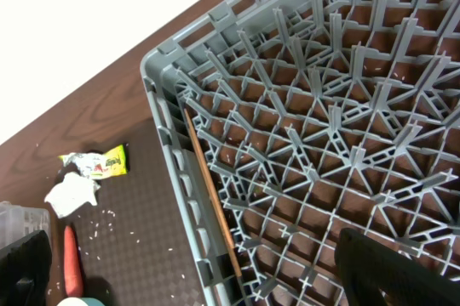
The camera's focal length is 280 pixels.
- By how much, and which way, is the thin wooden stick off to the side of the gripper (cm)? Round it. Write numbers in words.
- Right by two centimetres
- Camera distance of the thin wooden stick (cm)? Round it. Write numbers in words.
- Forty-two centimetres
